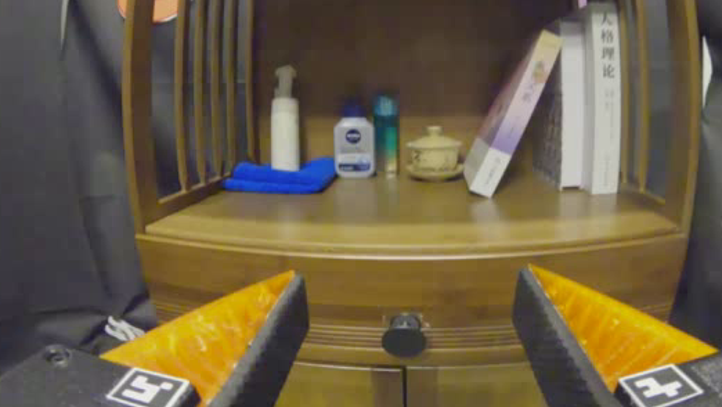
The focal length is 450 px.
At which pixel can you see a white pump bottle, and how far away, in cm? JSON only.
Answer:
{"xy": [284, 119], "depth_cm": 65.7}

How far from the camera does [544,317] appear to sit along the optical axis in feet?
0.389

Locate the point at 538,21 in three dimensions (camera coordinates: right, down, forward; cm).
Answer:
(27.9, -31.8, 60.2)

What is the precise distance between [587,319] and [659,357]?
0.031 meters

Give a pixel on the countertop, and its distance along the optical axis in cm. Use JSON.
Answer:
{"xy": [414, 216], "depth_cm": 47.3}

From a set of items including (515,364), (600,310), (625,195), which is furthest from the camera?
(625,195)

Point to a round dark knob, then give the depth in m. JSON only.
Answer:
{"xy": [404, 335], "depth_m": 0.345}

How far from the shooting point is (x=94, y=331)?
111.8 cm

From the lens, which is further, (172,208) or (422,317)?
(172,208)

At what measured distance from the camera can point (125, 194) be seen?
45.81 inches

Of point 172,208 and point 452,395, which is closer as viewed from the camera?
point 452,395

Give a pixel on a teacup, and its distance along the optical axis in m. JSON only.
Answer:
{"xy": [433, 154], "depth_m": 0.611}

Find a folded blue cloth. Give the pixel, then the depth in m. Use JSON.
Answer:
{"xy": [280, 176], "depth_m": 0.586}

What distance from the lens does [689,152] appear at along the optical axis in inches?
12.38

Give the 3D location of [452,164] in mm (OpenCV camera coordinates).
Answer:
(129, -62, 618)

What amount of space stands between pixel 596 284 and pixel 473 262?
0.119 m

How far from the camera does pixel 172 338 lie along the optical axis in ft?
0.358

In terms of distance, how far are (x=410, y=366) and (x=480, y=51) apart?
1.714ft

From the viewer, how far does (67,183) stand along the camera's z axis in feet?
3.475

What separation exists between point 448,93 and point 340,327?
0.443 metres

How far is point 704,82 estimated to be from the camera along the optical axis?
797 mm

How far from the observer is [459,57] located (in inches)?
25.10
